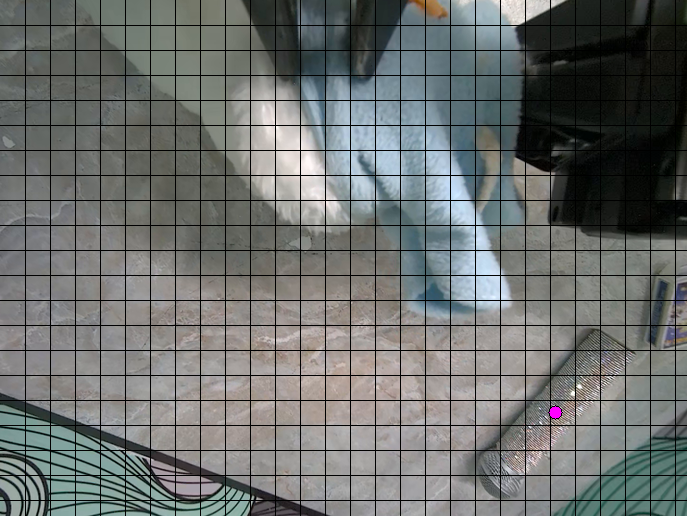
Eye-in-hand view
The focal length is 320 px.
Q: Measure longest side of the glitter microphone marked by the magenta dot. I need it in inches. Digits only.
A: 8.9
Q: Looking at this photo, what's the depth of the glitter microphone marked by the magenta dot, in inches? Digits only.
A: 14.3
